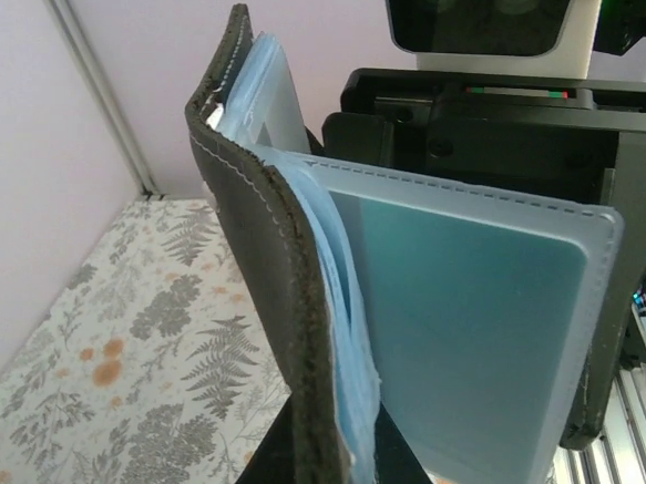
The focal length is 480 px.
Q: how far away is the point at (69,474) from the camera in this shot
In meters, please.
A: 0.538
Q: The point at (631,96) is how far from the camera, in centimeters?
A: 13.8
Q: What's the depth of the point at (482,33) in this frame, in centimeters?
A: 12.6
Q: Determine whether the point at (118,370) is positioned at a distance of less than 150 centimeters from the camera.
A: yes
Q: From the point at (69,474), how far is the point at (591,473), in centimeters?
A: 55.4
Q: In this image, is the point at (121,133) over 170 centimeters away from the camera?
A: no
